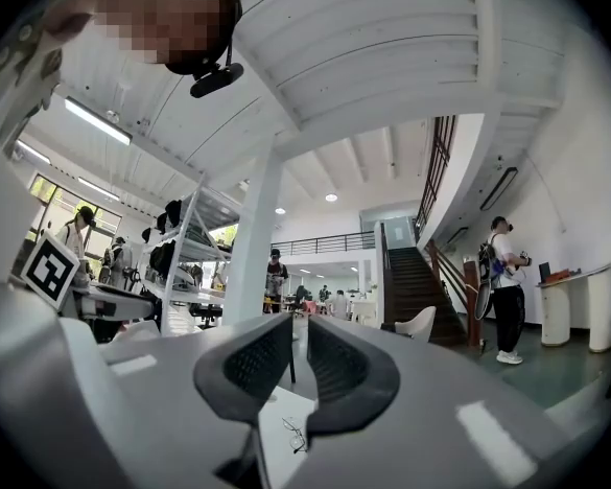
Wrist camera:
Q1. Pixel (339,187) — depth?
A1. about 22.5 feet

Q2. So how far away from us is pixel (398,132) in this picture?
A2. about 13.0 feet

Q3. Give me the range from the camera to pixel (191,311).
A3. about 6.6 feet

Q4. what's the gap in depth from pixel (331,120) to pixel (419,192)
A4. about 13.6 feet

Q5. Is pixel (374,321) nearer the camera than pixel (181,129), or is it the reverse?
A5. pixel (181,129)

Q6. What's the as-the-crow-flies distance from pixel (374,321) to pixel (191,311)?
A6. about 9.8 feet

